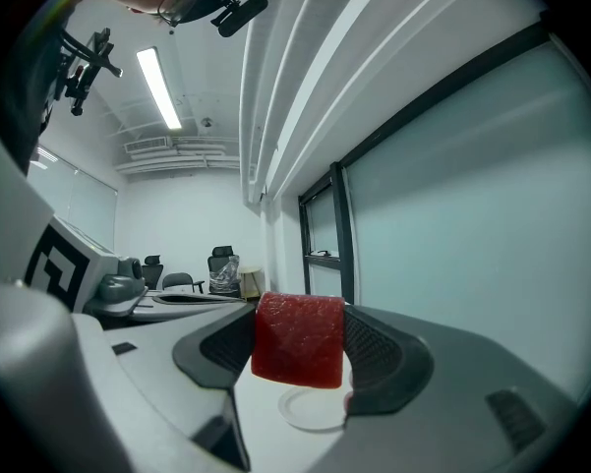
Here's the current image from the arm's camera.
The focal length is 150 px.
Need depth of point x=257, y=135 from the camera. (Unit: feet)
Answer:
approx. 8.4 ft
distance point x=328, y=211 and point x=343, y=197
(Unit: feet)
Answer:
approx. 1.3 ft
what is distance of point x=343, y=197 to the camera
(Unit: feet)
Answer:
approx. 3.9 ft
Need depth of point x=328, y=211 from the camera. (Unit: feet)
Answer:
approx. 5.2 ft
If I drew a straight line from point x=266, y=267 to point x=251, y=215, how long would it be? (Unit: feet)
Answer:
approx. 3.7 ft
